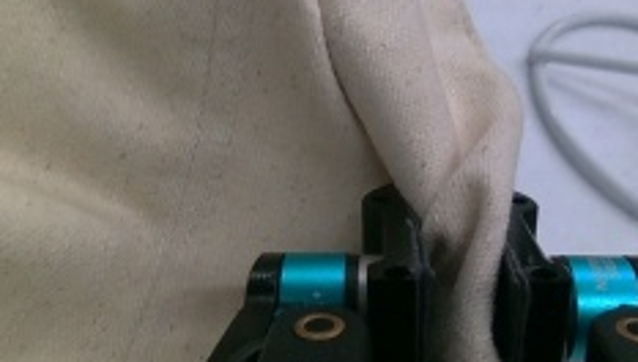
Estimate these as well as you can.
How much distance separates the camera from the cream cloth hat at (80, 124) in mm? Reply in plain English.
The distance between the lens and the cream cloth hat at (80, 124) is 159 mm.
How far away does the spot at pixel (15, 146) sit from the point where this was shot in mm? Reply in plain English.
The distance between the lens and the spot at pixel (15, 146) is 157 mm.
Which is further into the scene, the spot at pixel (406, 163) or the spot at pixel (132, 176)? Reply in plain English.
Of the two, the spot at pixel (406, 163) and the spot at pixel (132, 176), the farther is the spot at pixel (132, 176).
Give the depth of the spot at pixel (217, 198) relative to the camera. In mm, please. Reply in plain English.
As far as I can tell, the spot at pixel (217, 198) is 161 mm from the camera.
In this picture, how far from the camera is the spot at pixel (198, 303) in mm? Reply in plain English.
Along the camera's viewing axis, the spot at pixel (198, 303) is 154 mm out.
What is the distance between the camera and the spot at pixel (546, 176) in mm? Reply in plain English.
Along the camera's viewing axis, the spot at pixel (546, 176) is 207 mm out.
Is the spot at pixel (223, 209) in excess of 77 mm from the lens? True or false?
true
